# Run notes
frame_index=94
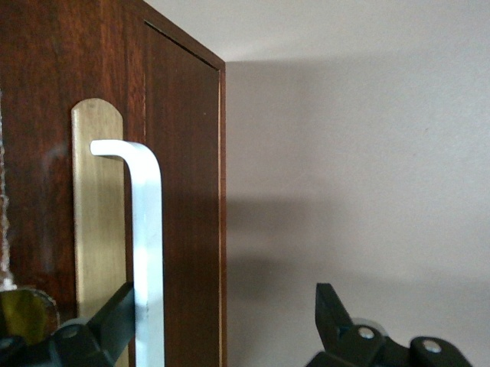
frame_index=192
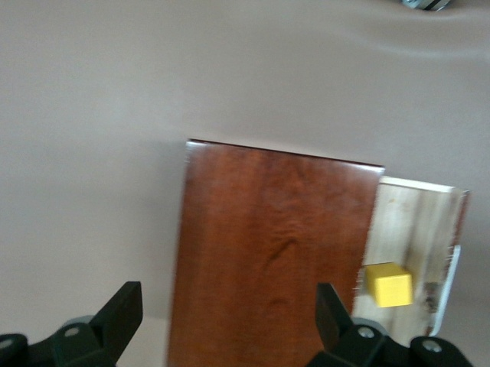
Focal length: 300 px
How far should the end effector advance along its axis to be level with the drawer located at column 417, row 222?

Around 12.3 inches.

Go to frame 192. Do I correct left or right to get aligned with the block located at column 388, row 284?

Right.

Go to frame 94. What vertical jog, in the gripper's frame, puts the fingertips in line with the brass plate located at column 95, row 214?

Up by 1.9 inches.

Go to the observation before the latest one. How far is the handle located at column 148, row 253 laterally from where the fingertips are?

Left by 1.4 inches.

